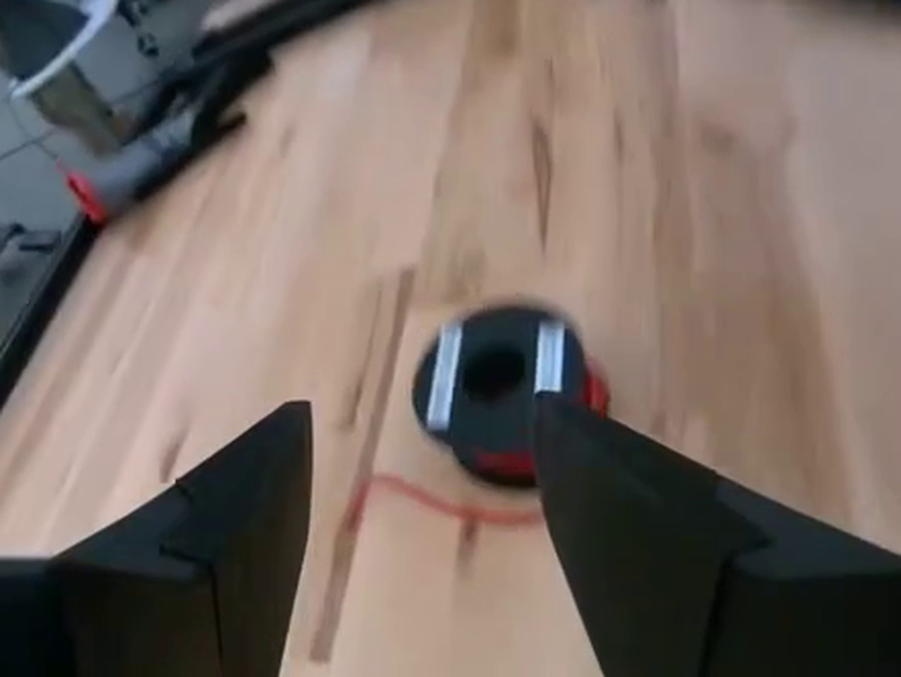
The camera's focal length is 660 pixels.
Question: How far ahead of your fingertips is the disc seen at (x=504, y=388), counting only the way the gripper faces? Answer in a sentence.
Answer: The remaining forward travel before the fingers are even with the disc seen at (x=504, y=388) is 125mm.

Question: How much do the fingers need to go left or right to get in line with the disc seen at (x=504, y=388)? Answer in a sentence.
Answer: The left/right gap between the gripper fingers and the disc seen at (x=504, y=388) measures 43mm right.

